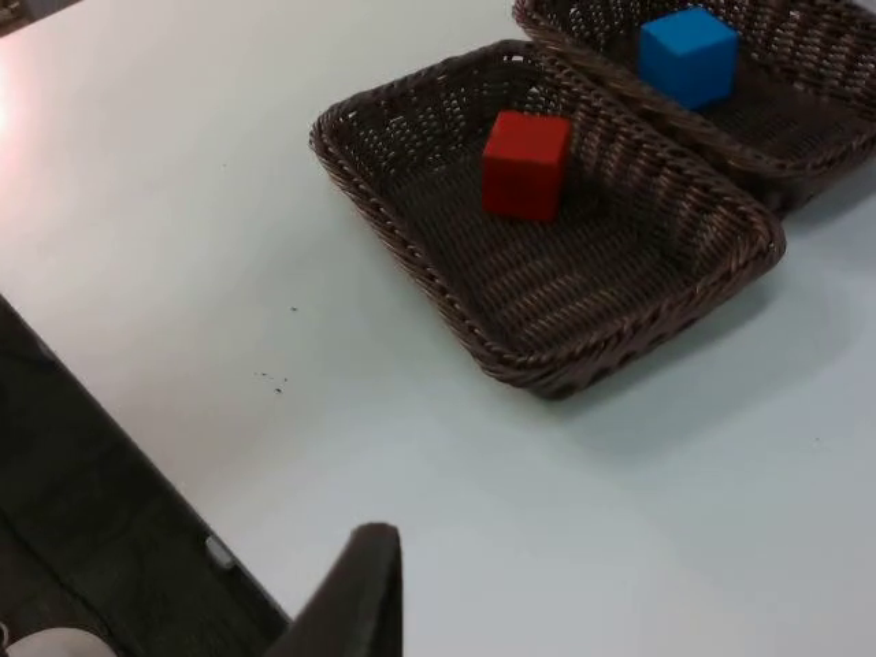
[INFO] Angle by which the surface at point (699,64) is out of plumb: 4 degrees
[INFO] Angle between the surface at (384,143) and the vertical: 22 degrees
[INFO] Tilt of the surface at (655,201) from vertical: 20 degrees
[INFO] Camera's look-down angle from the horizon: 48 degrees
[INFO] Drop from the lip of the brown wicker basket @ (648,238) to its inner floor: 0.052 meters
